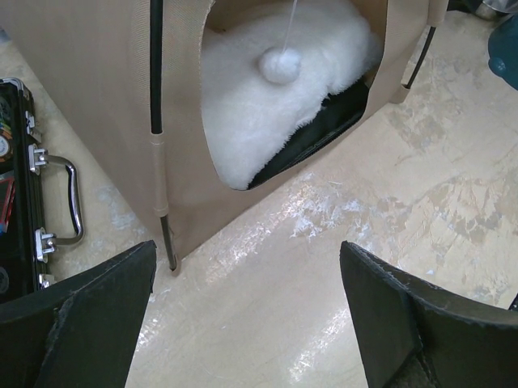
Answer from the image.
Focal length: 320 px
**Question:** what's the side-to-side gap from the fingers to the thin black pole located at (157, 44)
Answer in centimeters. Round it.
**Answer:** Close to 4 centimetres to the left.

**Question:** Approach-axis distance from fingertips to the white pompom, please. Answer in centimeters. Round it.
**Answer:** 21 centimetres or so.

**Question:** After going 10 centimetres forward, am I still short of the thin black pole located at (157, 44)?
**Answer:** No

